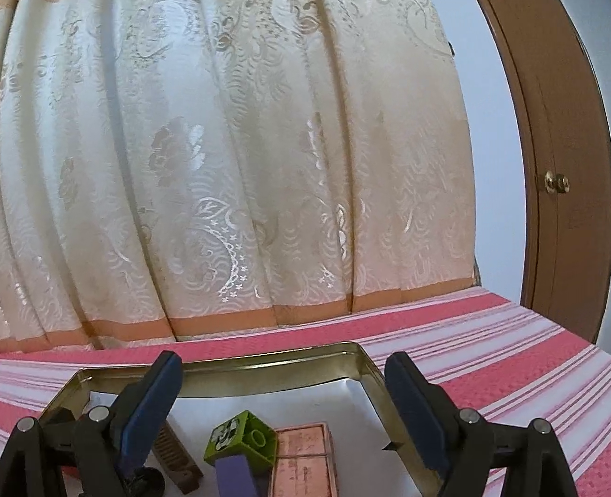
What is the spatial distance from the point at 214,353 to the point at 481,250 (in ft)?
1.807

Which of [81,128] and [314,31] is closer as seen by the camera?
[81,128]

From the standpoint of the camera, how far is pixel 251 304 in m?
0.395

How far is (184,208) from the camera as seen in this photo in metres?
0.348

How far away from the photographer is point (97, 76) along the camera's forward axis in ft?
0.874

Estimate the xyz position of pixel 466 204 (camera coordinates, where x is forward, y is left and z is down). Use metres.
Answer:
(0.419, -0.266, -0.077)

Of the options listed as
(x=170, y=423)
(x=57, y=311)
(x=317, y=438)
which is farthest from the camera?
(x=57, y=311)

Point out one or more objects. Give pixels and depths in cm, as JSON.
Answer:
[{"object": "matte purple block", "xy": [242, 492], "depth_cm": 10.7}, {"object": "flat pink two-panel slab", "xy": [305, 469], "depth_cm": 14.2}, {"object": "cream brocade curtain", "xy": [209, 163], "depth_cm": 33.7}, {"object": "lime-green studded cube", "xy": [244, 440], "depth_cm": 15.0}]

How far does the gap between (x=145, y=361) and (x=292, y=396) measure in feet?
0.732

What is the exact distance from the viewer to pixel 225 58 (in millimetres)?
351

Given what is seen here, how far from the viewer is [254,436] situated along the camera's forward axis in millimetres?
158

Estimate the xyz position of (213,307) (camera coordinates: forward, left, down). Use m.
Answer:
(0.386, 0.129, 0.082)

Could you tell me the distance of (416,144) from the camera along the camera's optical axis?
1.239ft

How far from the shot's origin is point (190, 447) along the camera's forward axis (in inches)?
6.99

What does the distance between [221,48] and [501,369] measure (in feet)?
1.834

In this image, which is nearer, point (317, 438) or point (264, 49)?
point (317, 438)

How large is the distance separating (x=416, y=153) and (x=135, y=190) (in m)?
0.397

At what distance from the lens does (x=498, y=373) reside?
234mm
